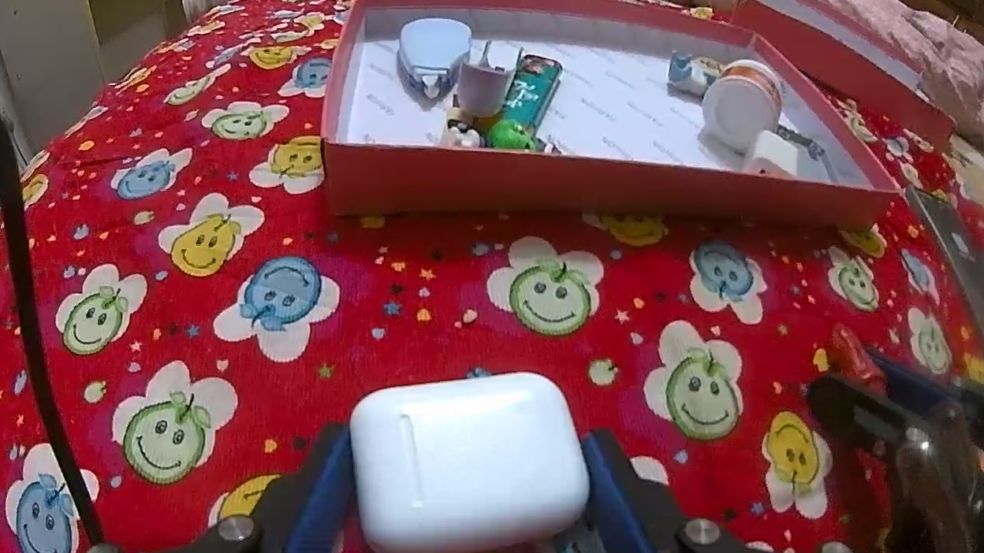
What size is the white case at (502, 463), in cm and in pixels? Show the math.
Actual span ≈ 5.2 cm
Edges: (356, 480), (581, 454)
Span in the image = sqrt((581 - 356)^2 + (480 - 454)^2) = 226 px
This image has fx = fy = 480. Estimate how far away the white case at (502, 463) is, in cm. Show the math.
Depth = focal length * actual span / span in the image = 480 * 5.2 / 226 = 11.0 cm
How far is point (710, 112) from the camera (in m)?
0.20
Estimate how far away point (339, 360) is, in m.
0.14
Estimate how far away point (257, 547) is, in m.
0.07
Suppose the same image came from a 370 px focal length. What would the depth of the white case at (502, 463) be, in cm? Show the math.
Depth = focal length * actual span / span in the image = 370 * 5.2 / 226 = 8.5 cm
